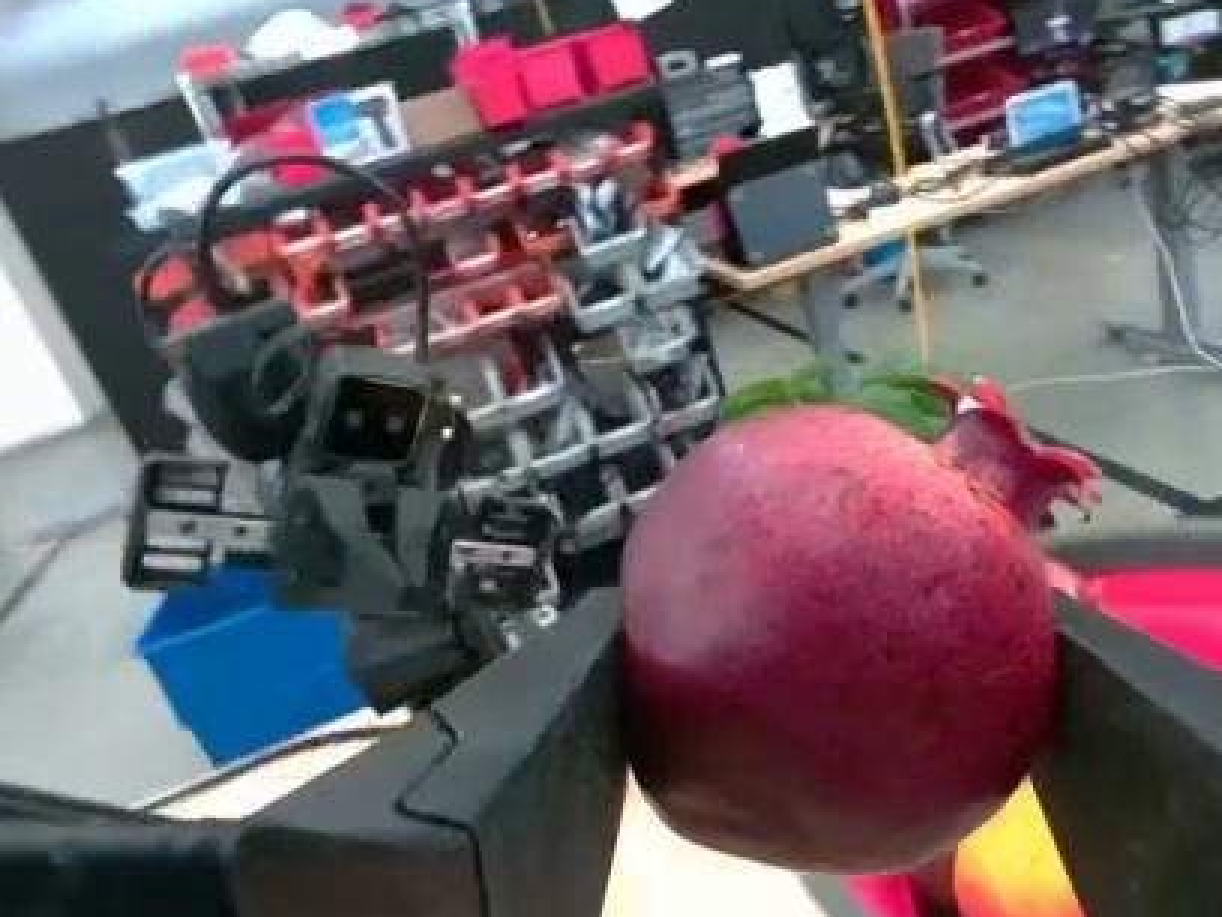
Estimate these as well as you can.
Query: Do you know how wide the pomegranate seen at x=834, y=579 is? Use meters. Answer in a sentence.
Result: A gripper closing on the pomegranate seen at x=834, y=579 needs an opening of about 0.040 m.
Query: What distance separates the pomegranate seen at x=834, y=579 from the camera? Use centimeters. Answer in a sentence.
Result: Measured from the camera, the pomegranate seen at x=834, y=579 is 8.5 cm away.
